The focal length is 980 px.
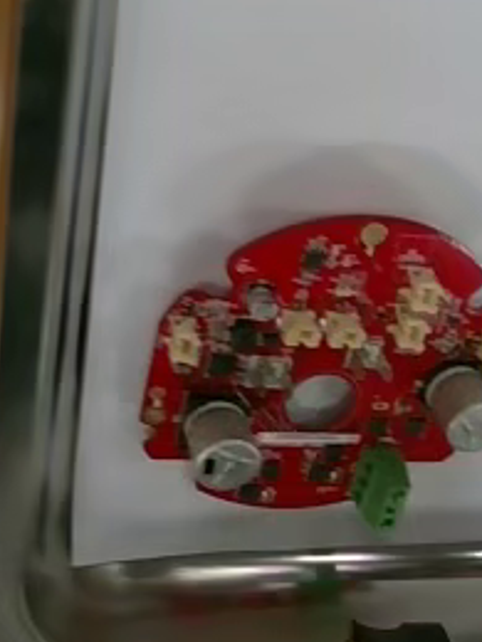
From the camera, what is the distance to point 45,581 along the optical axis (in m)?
0.246

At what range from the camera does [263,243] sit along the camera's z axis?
0.728 feet

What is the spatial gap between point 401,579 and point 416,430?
0.047 meters

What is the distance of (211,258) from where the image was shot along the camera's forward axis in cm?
23.5

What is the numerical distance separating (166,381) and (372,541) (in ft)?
0.288

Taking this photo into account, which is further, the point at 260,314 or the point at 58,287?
the point at 260,314

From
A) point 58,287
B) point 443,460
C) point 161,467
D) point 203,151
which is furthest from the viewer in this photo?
point 443,460

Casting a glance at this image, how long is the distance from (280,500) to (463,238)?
0.085m

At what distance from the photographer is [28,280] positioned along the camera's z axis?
0.197 meters

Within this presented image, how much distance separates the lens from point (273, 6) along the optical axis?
0.697ft

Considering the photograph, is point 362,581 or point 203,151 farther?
point 362,581

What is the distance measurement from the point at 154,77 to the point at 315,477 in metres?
0.117

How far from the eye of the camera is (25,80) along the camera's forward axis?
0.178 m

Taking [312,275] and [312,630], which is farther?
[312,630]

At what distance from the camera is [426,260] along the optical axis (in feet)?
0.772

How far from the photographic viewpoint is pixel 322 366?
0.805 feet

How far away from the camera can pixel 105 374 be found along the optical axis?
24.1cm

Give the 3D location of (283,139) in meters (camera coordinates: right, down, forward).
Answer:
(0.010, -0.043, 0.227)

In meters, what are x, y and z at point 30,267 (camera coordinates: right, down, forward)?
(-0.043, -0.011, 0.196)

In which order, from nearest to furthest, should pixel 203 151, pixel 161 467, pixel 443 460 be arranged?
pixel 203 151
pixel 161 467
pixel 443 460

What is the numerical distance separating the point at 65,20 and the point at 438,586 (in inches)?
7.52

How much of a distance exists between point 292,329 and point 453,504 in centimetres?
9.0

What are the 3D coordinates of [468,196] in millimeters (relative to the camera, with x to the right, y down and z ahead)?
(56, -32, 247)
